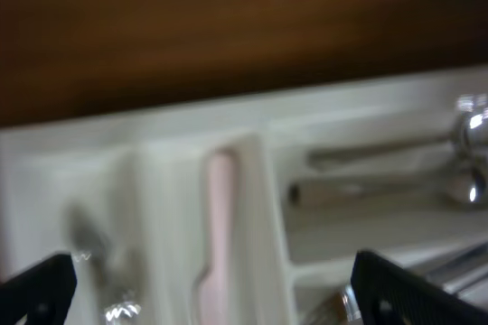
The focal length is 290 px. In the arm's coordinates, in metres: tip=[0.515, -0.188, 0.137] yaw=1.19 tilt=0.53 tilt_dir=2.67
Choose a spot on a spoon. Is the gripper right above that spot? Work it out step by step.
Spoon: at (466, 181)
Spot straight below the gripper: (204, 217)
Gap right in the image ≈ 0.209 m
Gap up in the image ≈ 0.031 m
Image right, in the arm's axes = (cos(yaw), sin(yaw)) = (cos(1.19), sin(1.19)) = (0.372, 0.928)
Image up, in the arm's axes = (-sin(yaw), cos(yaw)) = (-0.928, 0.372)
Move = gap right × image right + gap up × image up = 0.209 × (0.372, 0.928) + 0.031 × (-0.928, 0.372) = (0.049, 0.205) m
Goal = tip + move = (0.515, -0.188) + (0.049, 0.205) = (0.564, 0.017) m
Length of the move = √(0.049² + 0.205²) = 0.211 m
Lined up (within 0.02 m)? 0.211 ≥ 0.02, so no
